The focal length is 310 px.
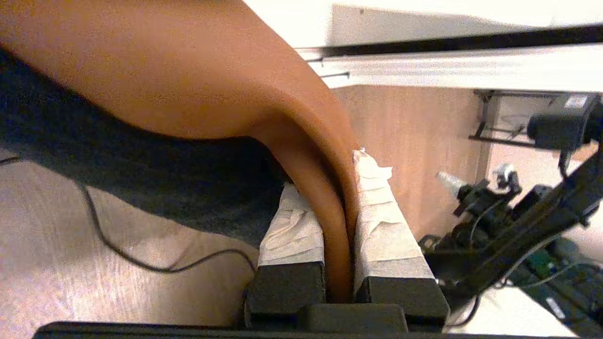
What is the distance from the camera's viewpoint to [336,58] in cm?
80.9

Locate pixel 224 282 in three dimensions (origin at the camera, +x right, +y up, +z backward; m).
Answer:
(-0.201, -0.285, -0.785)

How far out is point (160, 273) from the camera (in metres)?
0.66

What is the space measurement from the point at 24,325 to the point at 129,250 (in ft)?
0.61

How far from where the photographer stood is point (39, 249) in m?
0.51

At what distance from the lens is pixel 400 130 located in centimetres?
135.2

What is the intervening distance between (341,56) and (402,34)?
0.596 feet

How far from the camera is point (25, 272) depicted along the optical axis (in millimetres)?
502

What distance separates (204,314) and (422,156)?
1.25 meters

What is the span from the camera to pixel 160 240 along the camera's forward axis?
657mm

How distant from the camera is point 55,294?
1.744 ft

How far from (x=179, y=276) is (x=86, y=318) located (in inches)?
7.18

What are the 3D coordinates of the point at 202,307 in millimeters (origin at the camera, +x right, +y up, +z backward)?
(-245, -336, -749)

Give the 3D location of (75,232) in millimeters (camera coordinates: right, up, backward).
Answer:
(-410, -110, -546)

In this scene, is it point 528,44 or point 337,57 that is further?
point 337,57

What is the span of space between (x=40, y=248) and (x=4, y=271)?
0.170ft

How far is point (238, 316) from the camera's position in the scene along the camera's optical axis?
0.82m

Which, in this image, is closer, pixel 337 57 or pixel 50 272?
pixel 50 272

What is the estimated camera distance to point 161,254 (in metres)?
0.66

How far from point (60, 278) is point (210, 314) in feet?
1.14
